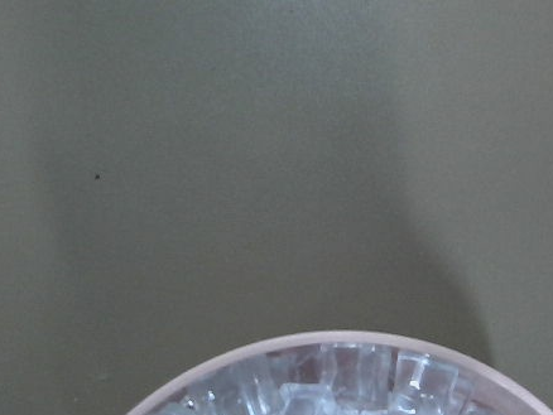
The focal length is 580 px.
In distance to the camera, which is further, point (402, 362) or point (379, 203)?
point (379, 203)

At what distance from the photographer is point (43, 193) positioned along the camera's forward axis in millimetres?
283

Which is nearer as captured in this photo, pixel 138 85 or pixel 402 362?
pixel 402 362

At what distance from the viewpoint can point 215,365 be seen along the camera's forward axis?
18.1 cm

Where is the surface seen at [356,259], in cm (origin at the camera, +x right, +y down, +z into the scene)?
(3.8, 2.5, 27.6)

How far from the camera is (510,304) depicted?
0.273 meters

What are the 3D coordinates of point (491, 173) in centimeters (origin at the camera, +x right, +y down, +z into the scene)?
(10.3, -1.6, 27.4)

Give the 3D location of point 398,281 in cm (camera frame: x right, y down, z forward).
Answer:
(5.8, 3.6, 27.5)

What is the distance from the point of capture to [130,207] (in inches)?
11.06

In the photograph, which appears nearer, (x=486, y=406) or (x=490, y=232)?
(x=486, y=406)

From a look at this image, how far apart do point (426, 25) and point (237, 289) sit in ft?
0.504

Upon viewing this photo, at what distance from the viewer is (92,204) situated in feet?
0.924

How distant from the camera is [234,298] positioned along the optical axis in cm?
27.8

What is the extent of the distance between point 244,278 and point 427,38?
143mm

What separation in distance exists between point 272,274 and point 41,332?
0.368 feet

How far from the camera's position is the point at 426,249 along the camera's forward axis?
27.5 centimetres

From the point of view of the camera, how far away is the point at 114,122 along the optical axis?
282mm

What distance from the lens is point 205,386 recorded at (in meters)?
0.189

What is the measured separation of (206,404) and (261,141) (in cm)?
13.0

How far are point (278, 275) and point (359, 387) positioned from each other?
8.1 centimetres

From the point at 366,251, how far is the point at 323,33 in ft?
0.345
